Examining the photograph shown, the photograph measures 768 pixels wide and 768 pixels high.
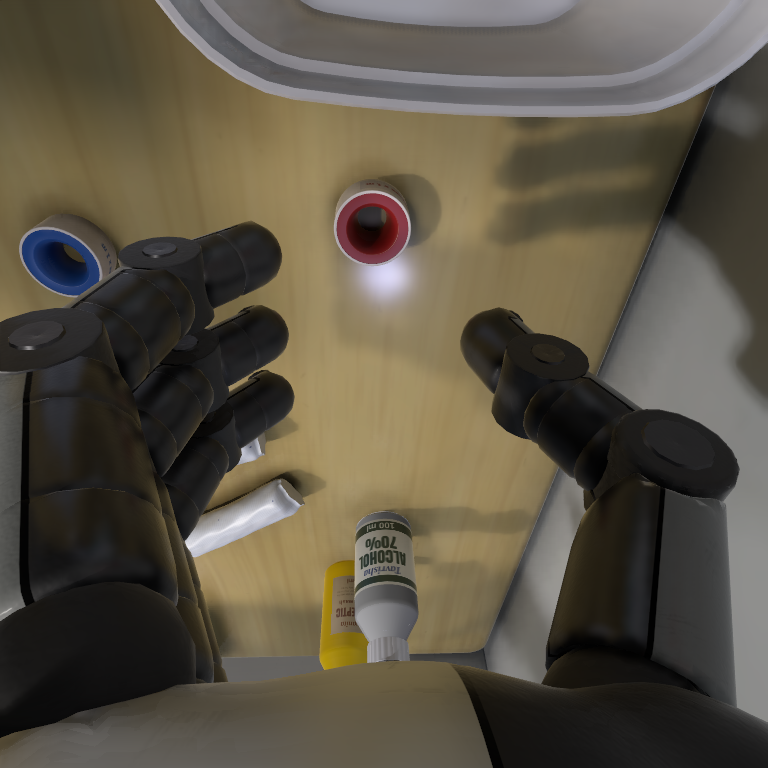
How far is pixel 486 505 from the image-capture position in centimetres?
35.5

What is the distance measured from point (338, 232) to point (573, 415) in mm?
139

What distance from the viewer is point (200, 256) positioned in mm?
98

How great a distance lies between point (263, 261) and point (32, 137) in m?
0.156

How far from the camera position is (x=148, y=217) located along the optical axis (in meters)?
0.212

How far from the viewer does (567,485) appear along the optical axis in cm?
32.7

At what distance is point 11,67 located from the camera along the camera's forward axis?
0.577 feet

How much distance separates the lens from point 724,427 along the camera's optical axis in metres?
0.188

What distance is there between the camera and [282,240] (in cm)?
22.1

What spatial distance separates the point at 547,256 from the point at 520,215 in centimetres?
2.6

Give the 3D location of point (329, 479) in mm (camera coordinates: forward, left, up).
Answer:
(330, 38, -67)

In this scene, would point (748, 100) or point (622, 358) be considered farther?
point (622, 358)

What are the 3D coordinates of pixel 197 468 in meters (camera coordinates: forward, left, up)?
(0.114, 0.045, -0.020)

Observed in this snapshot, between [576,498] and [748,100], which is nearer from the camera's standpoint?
[748,100]

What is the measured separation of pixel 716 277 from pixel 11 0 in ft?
0.922

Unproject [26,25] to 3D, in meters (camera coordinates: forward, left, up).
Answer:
(0.168, 0.127, 0.128)

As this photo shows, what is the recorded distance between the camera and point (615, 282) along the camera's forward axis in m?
0.241

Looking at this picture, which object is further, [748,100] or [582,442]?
[748,100]

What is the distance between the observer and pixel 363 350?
0.262 meters

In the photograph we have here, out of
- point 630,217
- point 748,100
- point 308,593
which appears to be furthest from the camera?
point 308,593

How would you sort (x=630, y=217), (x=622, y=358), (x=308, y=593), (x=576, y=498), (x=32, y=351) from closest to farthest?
(x=32, y=351), (x=630, y=217), (x=622, y=358), (x=576, y=498), (x=308, y=593)

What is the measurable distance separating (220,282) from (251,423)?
44 mm

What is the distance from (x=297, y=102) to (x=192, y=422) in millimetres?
146
